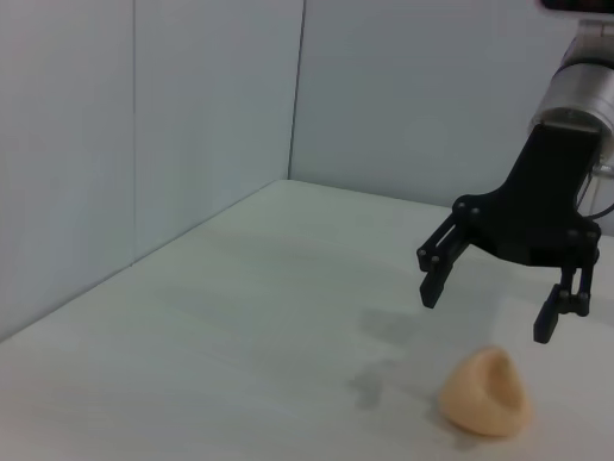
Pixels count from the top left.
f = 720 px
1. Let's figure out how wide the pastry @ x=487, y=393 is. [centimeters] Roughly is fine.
About 6 centimeters across.
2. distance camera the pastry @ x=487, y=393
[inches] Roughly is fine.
Roughly 18 inches from the viewpoint.
